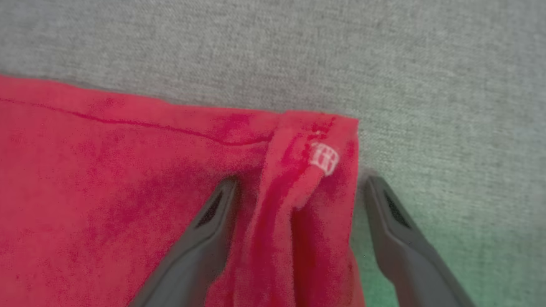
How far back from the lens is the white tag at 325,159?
0.088 metres
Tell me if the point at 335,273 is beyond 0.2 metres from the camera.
No
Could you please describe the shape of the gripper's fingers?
They are long and narrow, tapering towards rounded tips.
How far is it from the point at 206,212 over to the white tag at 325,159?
0.037 metres
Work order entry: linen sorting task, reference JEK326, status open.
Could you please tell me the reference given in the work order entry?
JEK326
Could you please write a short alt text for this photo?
A gripper's two dark fingers reach around the folded edge of a red cloth on a grey surface.
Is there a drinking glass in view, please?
No, there is no drinking glass in view.
